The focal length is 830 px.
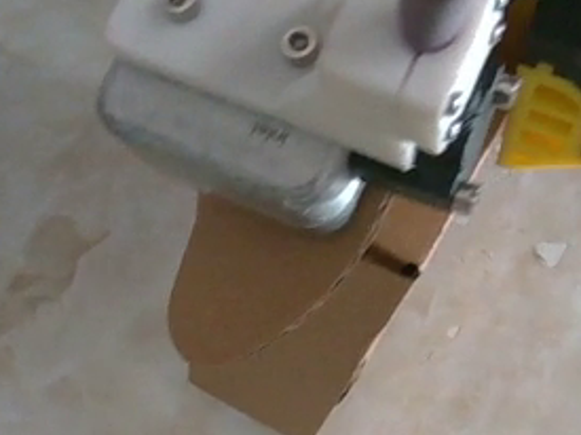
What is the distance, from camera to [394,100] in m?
0.109

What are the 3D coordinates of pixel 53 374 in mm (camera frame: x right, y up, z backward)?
(-90, -60, -321)

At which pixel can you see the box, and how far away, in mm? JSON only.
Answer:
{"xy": [290, 319], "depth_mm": 186}

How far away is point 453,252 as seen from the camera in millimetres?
364

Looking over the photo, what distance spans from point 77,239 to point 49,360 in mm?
53

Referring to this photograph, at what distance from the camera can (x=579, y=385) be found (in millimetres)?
338

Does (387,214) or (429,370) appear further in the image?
(429,370)

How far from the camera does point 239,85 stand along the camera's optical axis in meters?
0.118

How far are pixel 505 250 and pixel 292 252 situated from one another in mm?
205

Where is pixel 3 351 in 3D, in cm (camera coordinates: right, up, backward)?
(-11.0, -5.2, -32.4)

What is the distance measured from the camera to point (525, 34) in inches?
6.47

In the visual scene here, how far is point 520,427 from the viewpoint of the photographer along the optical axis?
0.327m

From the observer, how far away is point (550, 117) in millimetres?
190

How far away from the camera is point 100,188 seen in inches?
14.31

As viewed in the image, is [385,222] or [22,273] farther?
[22,273]

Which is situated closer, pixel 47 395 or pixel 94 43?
pixel 47 395

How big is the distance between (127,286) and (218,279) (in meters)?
0.157

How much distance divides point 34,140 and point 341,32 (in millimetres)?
287
